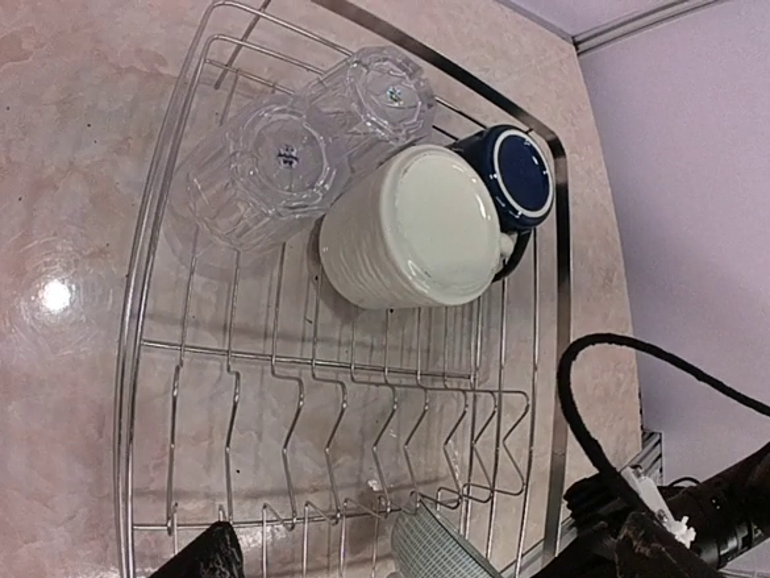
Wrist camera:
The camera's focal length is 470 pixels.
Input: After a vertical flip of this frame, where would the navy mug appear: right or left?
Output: right
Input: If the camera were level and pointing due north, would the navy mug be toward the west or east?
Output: east
